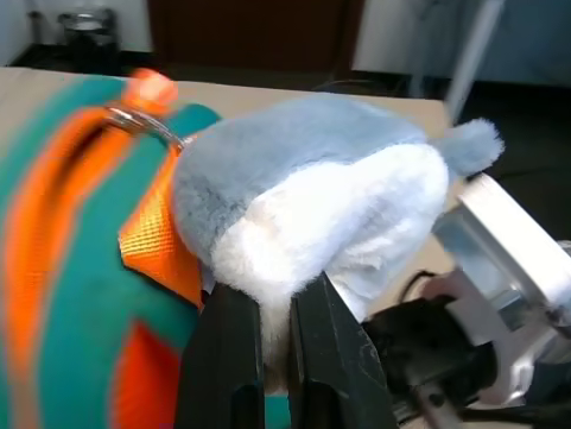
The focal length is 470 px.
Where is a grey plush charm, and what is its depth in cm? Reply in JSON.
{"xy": [297, 189], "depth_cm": 10.3}
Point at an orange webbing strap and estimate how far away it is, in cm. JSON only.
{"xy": [38, 231], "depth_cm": 13.7}
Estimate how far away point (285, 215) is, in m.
0.101
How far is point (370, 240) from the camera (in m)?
0.122
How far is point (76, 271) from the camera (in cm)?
13.1
